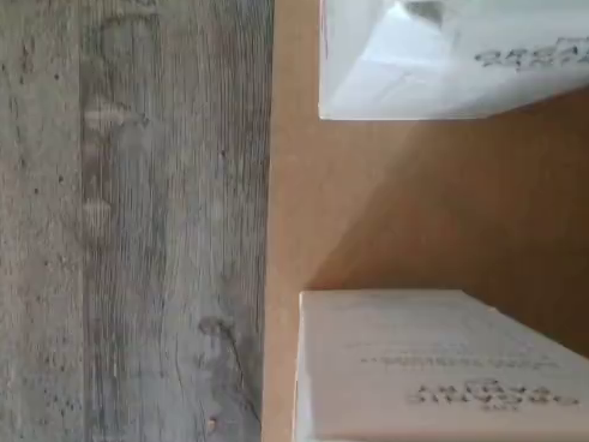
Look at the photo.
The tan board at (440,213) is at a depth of 0.29 m.
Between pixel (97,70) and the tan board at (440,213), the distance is 0.18 m.
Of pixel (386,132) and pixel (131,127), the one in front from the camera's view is pixel (386,132).
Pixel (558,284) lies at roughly 0.29 m from the camera.
